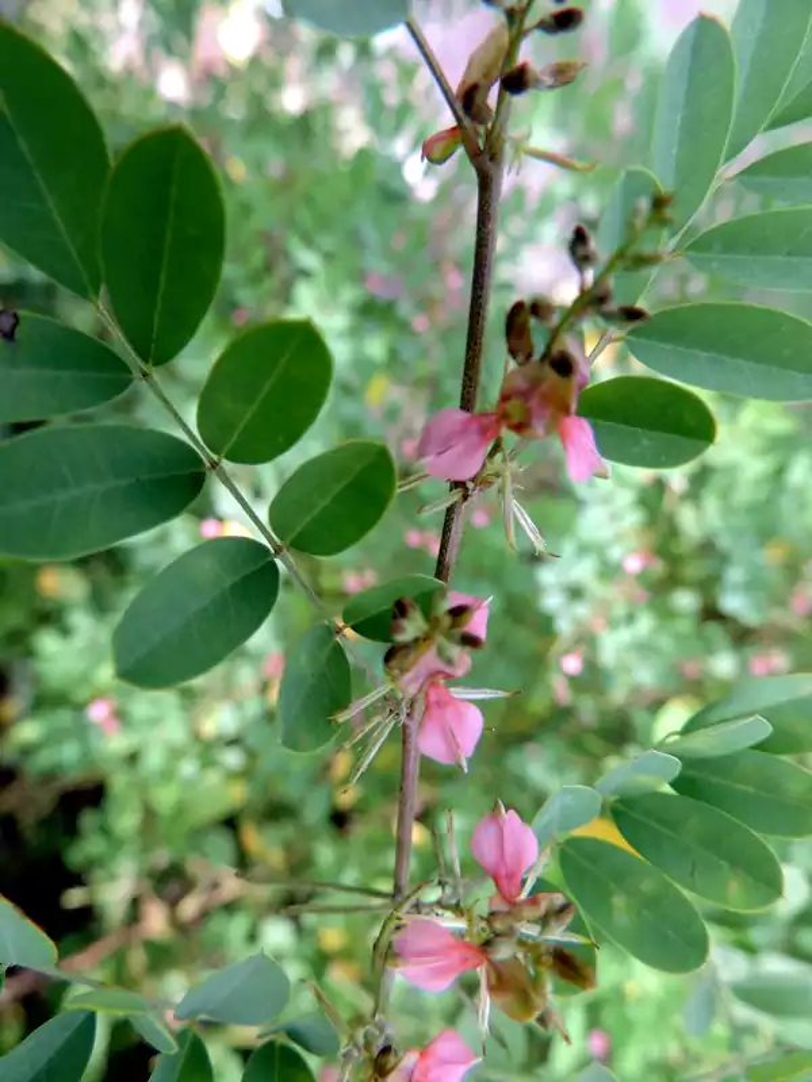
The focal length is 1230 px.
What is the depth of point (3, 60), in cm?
10.0
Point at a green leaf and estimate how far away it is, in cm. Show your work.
Position in the image: (161, 241)
Edges: (159, 363), (169, 127)
Apparent span = √((169 - 159)² + (363 - 127)²) = 236 px
True span ≈ 2.1 cm
Distance = focal length × true span / apparent span = 1230 × 2.1 / 236 = 10.9 cm
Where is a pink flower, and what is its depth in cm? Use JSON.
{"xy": [505, 851], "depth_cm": 12.7}
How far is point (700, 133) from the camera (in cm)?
13.5
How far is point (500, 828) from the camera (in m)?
0.128
